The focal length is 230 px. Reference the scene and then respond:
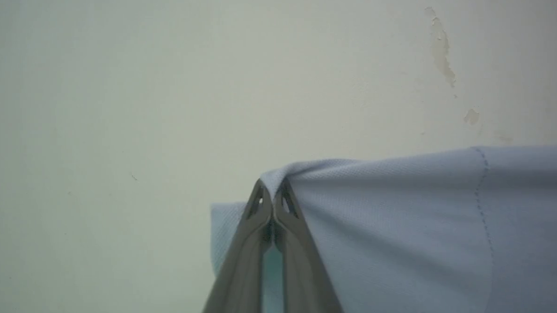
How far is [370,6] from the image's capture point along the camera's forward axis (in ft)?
1.072

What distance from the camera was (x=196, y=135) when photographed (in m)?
0.324

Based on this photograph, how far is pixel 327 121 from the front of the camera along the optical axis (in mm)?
339

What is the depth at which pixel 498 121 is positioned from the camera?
11.26 inches

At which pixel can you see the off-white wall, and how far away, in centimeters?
[169, 81], 32.2 centimeters

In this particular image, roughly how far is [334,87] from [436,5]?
0.558 feet

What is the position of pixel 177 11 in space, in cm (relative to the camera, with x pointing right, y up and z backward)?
(-14.4, 20.7, -32.3)

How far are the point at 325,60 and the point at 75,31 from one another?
349 millimetres

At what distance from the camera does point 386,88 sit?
1.103 feet

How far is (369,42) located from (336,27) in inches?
2.12

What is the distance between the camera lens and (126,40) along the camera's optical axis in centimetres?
31.3

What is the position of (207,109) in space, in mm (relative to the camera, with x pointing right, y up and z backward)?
(-100, 67, -327)

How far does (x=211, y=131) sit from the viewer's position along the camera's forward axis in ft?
1.073

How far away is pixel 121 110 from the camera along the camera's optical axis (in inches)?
12.26

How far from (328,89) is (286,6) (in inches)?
5.46
